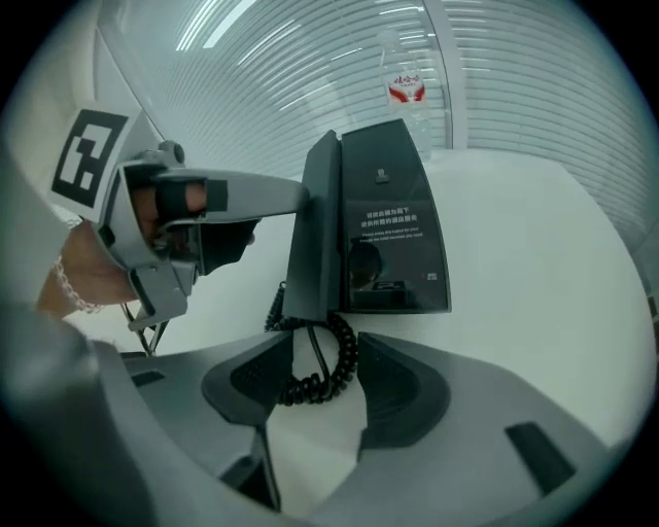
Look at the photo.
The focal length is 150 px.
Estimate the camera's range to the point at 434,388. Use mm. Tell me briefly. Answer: Somewhere near 38 millimetres.
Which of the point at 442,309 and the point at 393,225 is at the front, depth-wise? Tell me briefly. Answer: The point at 442,309.
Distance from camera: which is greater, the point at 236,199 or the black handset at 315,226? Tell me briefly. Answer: The black handset at 315,226 is further.
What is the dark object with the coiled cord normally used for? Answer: Making phone calls
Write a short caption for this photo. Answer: Gripping a desk phone's handset
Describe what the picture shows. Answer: A hand-operated gripper with a square black-and-white marker holds the handset of a black corded phone on a white table, with a clear plastic bottle and window blinds behind it.
